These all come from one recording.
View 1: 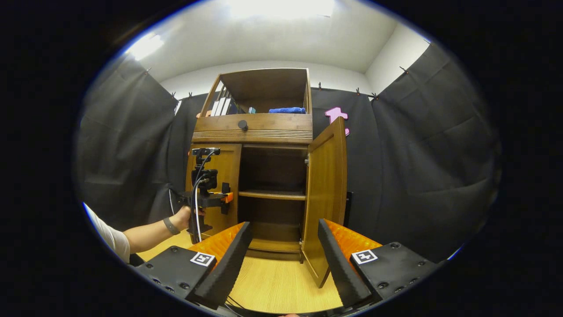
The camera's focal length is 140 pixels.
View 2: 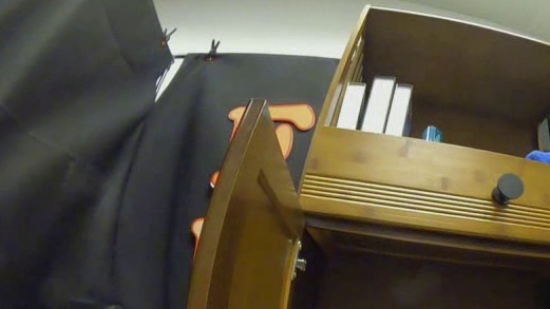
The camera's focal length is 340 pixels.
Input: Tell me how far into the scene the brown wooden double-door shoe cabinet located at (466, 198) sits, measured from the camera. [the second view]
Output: Approx. 16.4 inches.
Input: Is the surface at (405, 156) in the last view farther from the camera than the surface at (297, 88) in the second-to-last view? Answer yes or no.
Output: No.
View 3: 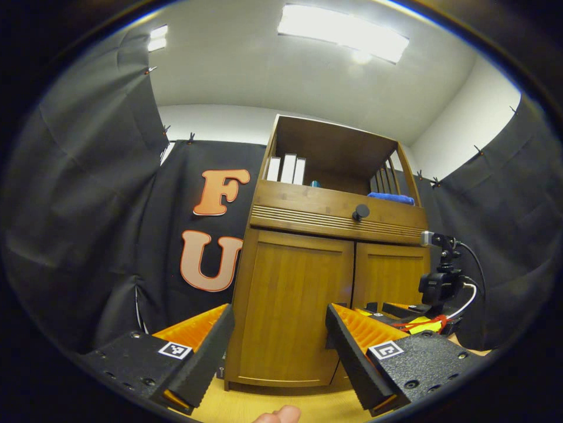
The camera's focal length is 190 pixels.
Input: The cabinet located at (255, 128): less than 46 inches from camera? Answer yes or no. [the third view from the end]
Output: Yes.
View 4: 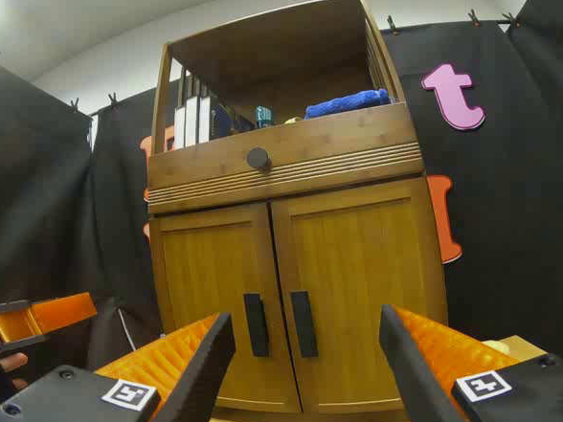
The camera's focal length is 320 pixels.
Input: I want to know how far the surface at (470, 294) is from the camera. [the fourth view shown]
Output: Approx. 35.0 inches.
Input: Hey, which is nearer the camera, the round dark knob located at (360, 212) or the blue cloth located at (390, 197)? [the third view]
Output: The round dark knob.
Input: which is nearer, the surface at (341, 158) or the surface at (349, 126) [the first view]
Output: The surface at (341, 158).
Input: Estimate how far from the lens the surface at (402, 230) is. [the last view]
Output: Approx. 19.8 inches.
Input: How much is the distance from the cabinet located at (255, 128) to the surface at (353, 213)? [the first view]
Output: Approx. 39.3 inches.
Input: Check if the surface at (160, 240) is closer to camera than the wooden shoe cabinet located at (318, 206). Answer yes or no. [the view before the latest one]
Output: No.
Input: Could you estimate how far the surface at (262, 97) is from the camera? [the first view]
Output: Approx. 42.0 inches.
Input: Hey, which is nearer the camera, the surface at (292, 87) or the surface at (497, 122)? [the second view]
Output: The surface at (497, 122).
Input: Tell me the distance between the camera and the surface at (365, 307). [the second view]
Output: Approx. 27.6 inches.
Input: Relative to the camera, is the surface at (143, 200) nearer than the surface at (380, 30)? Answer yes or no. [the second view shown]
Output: No.
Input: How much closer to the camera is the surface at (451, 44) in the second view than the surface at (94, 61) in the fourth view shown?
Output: 51.0 inches.
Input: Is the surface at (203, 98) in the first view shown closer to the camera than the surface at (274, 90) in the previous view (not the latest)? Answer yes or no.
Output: Yes.
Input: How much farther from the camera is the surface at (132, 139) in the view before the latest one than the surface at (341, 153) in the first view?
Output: 15.8 inches.
